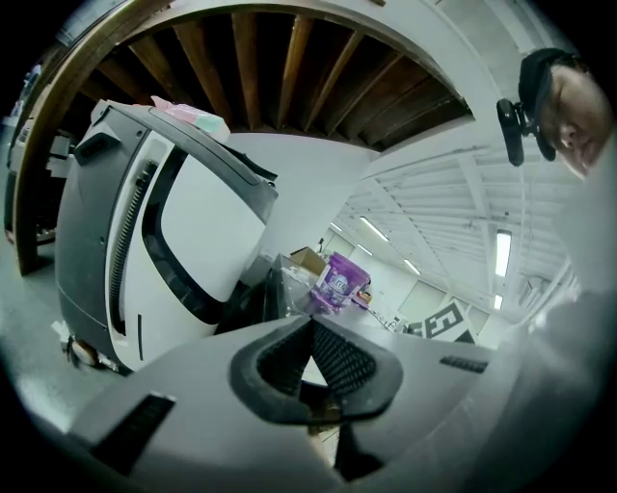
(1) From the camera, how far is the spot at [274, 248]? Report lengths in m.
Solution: 1.61
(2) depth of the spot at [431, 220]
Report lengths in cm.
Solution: 227
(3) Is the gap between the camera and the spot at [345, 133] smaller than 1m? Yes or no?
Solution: no
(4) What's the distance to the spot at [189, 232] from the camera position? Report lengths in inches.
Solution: 10
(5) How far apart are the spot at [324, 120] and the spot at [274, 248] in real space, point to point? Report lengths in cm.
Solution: 148
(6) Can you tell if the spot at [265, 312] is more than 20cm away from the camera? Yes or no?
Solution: yes
